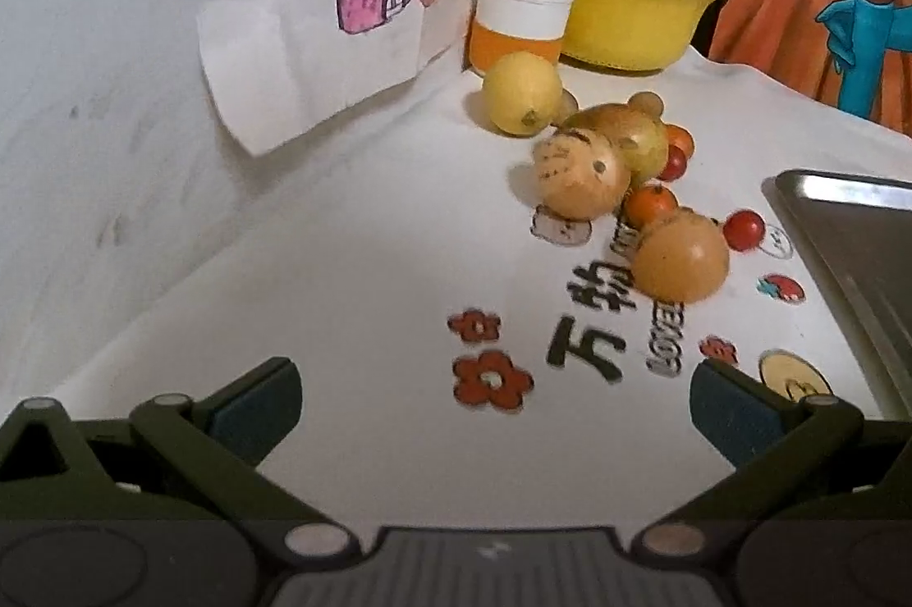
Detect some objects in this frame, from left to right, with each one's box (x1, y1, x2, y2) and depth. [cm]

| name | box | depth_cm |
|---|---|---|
| yellow lemon | [483, 52, 564, 136] | 39.4 |
| small brown round fruit | [533, 129, 630, 221] | 31.3 |
| small orange fruit | [623, 185, 679, 230] | 33.0 |
| small brown round fruit | [628, 91, 665, 120] | 47.7 |
| small brown round fruit | [630, 209, 730, 304] | 27.2 |
| red cherry tomato | [723, 210, 767, 253] | 32.9 |

